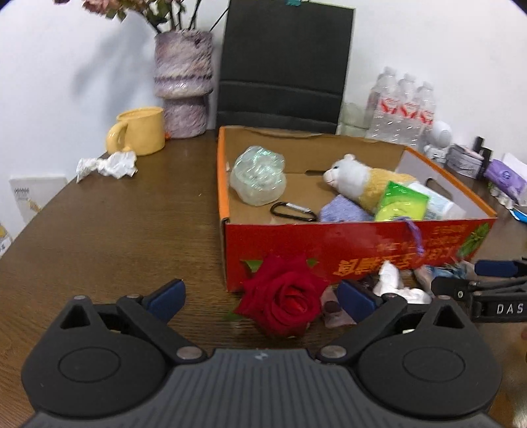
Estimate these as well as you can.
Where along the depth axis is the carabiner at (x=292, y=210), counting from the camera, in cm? 29.6 cm
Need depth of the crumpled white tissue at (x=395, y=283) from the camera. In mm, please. 178 mm
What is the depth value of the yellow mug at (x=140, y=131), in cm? 38.4 cm
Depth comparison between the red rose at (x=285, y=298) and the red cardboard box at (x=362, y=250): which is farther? the red cardboard box
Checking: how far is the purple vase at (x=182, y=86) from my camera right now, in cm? 41.9 cm
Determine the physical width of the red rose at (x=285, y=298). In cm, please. 4.7 cm
